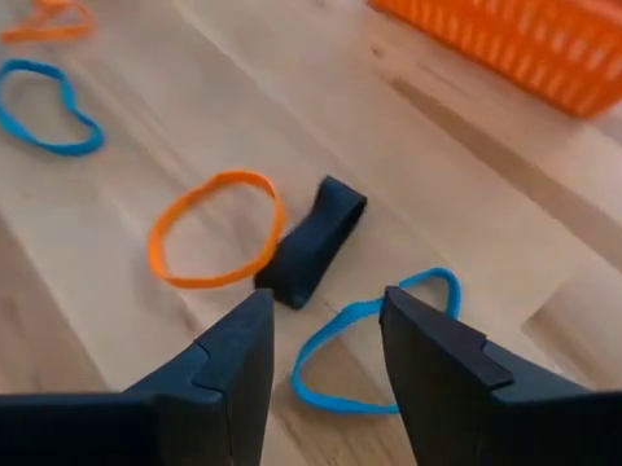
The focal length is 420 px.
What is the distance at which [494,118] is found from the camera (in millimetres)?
189

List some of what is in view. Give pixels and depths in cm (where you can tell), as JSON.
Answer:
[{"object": "blue band", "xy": [369, 339]}, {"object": "red-orange basket", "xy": [557, 45], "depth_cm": 14.9}, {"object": "black band", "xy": [314, 240]}, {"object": "orange band", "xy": [210, 229]}]

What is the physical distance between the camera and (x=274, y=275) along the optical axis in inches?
6.14

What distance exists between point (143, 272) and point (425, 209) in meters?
0.12

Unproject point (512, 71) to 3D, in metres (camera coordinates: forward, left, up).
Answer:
(0.176, -0.083, 0.066)

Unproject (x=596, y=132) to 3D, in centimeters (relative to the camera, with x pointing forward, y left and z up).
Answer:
(18.3, -12.1, 4.3)

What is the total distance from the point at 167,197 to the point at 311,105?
8.0cm

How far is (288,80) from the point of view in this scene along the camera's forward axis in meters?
0.20

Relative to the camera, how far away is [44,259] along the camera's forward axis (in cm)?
18.5

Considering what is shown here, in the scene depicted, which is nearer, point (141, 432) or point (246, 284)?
point (141, 432)

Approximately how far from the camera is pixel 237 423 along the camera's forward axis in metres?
0.06

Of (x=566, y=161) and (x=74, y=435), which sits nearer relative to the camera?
(x=74, y=435)

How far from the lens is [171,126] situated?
0.20 metres

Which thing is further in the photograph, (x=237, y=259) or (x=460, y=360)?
(x=237, y=259)

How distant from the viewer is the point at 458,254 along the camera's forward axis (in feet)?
0.56

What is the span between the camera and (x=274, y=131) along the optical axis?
0.645 ft

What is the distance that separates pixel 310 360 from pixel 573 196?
0.12 m
